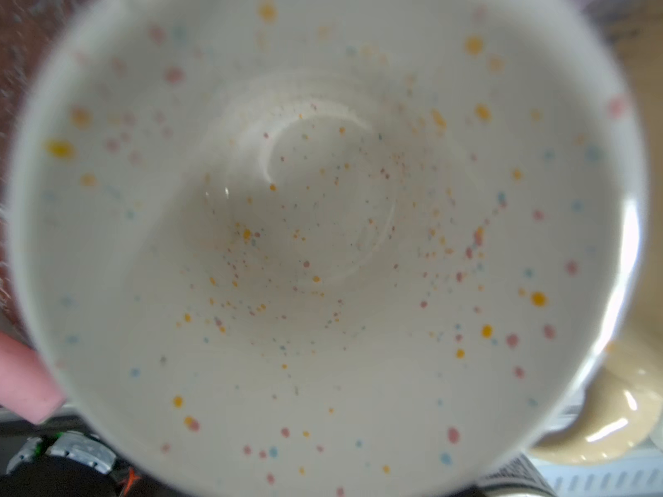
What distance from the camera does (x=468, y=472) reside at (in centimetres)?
5.5

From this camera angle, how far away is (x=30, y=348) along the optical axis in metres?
0.138

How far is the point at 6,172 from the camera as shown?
114 millimetres

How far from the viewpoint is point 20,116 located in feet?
0.353

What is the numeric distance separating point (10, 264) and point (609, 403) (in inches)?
9.60

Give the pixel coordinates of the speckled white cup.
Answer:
[339,258]

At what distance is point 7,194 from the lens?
0.384 ft

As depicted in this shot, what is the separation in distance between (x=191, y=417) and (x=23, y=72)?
0.148 meters

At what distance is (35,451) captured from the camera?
5.85 inches

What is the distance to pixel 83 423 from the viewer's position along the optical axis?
0.160m

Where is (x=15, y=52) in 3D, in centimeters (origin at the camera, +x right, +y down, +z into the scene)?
(-12.8, -7.4, 10.0)

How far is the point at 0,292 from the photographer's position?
0.132 metres

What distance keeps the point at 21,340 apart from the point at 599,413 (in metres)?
0.255

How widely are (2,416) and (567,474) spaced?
37.8cm

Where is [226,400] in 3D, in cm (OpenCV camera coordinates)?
(-2.4, 3.2, 6.2)

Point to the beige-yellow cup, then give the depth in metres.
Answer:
(613,412), 0.080 metres
